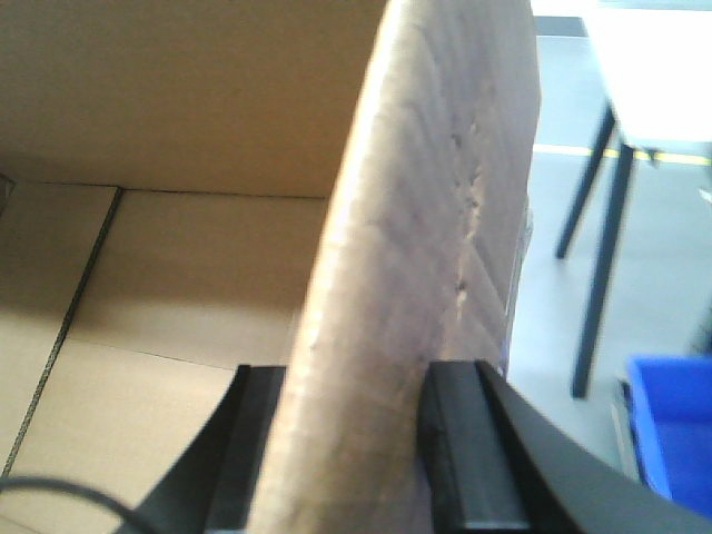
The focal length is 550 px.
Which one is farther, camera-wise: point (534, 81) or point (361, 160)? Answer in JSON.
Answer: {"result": "point (534, 81)"}
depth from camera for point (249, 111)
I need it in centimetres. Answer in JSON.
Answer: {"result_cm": 27.5}
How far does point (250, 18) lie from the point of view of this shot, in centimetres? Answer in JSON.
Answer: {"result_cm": 22.1}
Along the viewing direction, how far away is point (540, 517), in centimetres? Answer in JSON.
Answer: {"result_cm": 7.0}
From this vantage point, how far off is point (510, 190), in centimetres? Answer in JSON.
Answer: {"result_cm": 18.5}
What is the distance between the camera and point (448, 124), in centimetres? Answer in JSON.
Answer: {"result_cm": 11.7}
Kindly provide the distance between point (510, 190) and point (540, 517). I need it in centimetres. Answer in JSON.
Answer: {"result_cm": 12.9}
